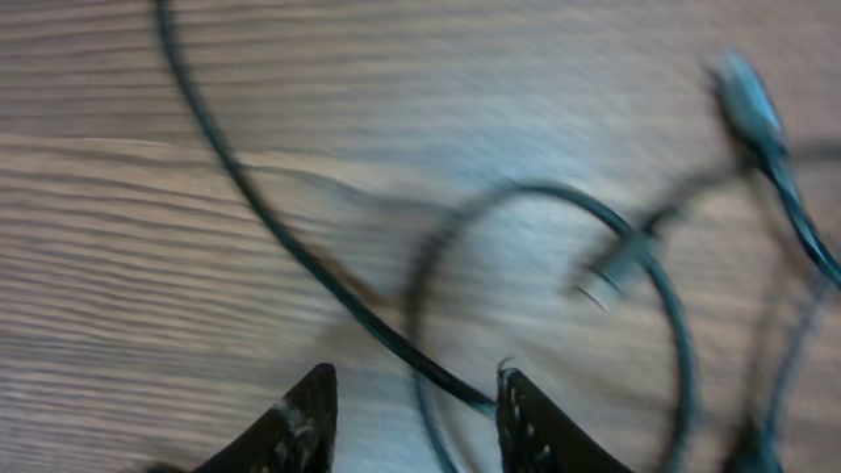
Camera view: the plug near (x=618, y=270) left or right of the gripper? right
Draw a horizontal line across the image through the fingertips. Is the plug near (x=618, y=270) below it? no
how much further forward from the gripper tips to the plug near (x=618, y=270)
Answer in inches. 2.2
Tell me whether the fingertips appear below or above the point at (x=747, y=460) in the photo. above
